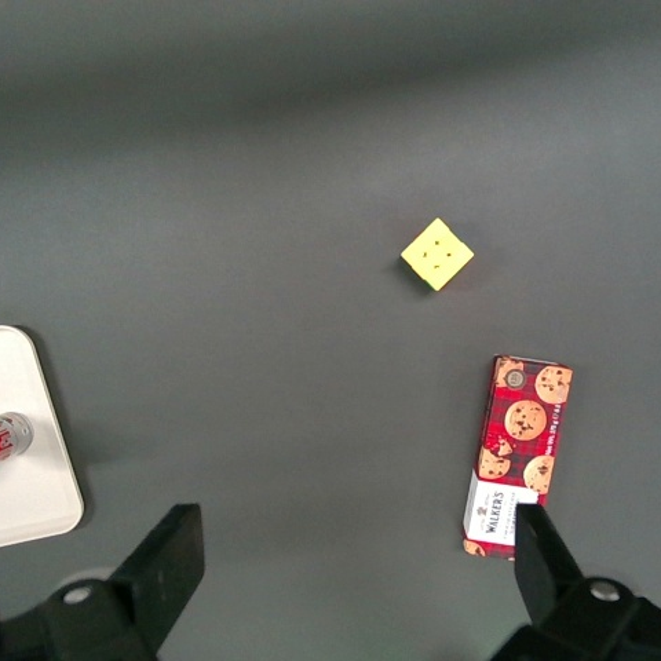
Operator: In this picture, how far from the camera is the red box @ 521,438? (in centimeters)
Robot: approx. 61.0 cm
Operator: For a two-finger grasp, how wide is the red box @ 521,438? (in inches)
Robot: approx. 3.5 in
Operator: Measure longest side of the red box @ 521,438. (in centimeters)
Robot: approx. 23.8 cm
